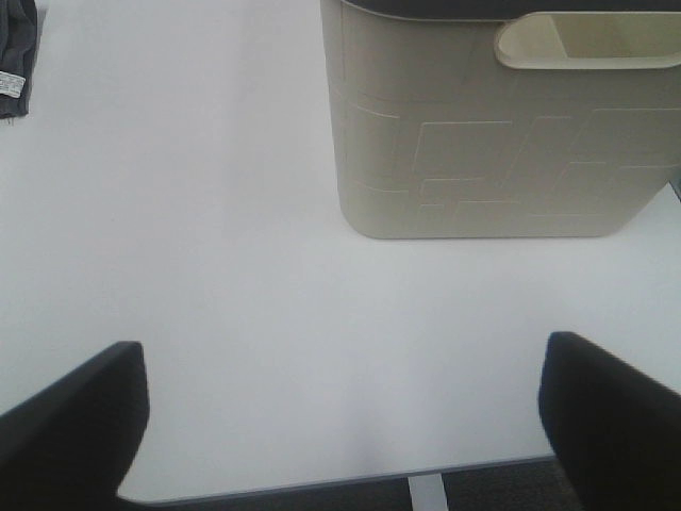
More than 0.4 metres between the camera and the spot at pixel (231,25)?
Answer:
yes
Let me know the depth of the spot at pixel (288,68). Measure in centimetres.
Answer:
It's about 49.3 centimetres away.
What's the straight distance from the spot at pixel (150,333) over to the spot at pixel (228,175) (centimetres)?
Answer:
I get 13.9 centimetres.
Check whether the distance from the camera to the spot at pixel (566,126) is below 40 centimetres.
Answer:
yes
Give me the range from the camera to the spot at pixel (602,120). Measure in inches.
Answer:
It's 10.6 inches away.
